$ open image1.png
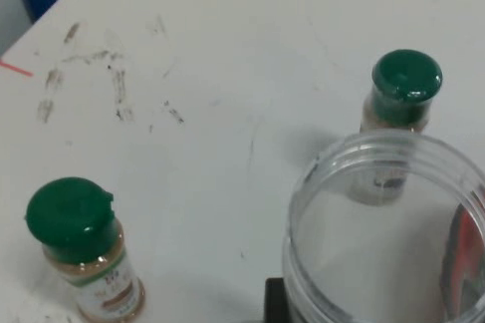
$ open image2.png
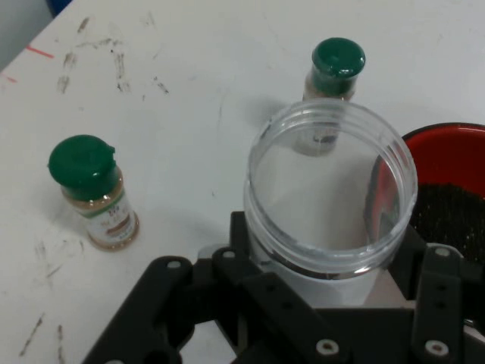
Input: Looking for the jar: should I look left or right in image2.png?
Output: left
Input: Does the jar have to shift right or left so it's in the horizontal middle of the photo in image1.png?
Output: right
